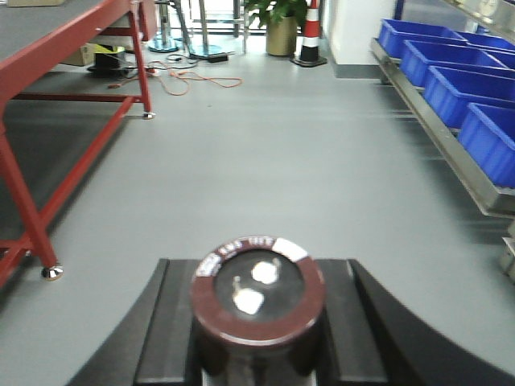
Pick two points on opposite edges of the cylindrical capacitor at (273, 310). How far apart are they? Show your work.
True size ≈ 2.9 cm
Opposite edges: (193, 310), (321, 310)
Size in pixels = 321 - 193 = 128 px
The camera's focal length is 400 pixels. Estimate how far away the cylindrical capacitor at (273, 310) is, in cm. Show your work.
Distance = focal length · true size / size in pixels = 400 · 2.9 / 128 = 9.1 cm
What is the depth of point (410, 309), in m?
1.364
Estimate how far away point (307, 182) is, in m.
2.003
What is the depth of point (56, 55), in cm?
155.0
